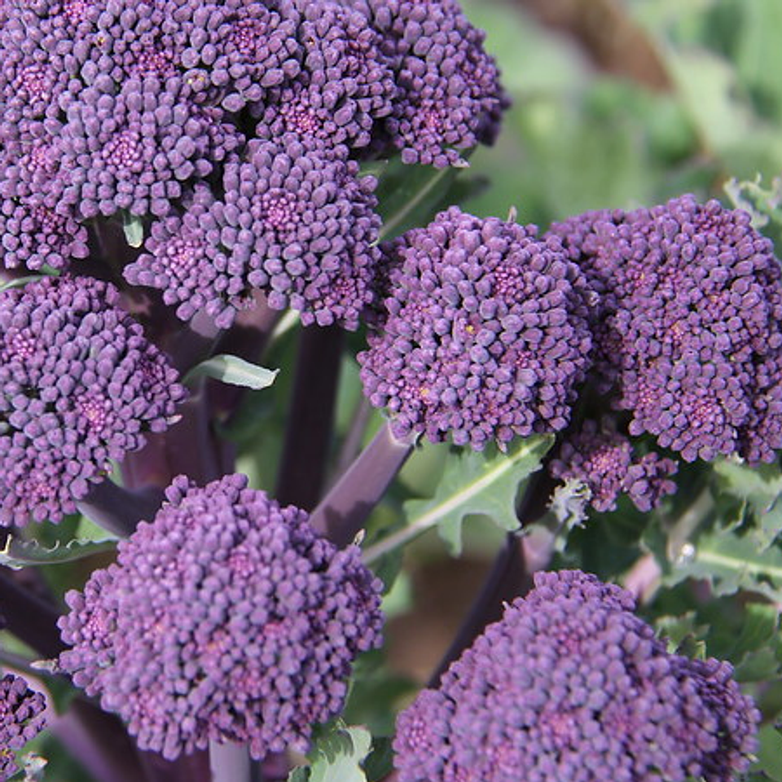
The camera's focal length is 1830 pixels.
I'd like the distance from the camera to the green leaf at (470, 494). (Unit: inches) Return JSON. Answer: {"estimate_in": 10.0}
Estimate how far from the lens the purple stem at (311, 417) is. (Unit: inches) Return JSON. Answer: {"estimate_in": 11.3}
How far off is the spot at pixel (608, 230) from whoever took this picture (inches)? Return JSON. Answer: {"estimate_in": 9.5}
